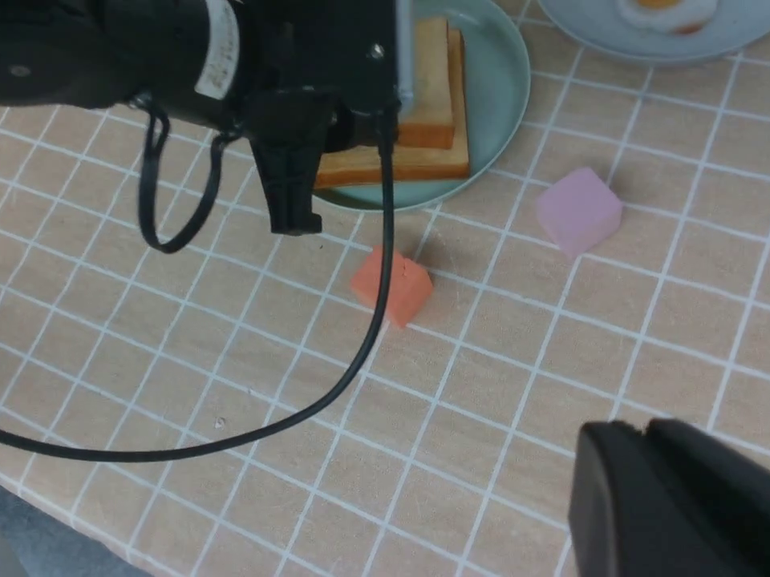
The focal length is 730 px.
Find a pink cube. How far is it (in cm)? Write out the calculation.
Position in the image: (579, 207)
Opposite edges: (548, 233), (610, 189)
Span in the image = √((610 - 548)² + (233 - 189)²) = 76 px
True span ≈ 4.3 cm
Depth = focal length × true span / span in the image = 730 × 4.3 / 76 = 41.3 cm
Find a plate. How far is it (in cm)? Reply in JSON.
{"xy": [497, 69], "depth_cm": 50.4}
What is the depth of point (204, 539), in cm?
45.1
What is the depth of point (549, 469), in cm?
41.2
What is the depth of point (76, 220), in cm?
56.3
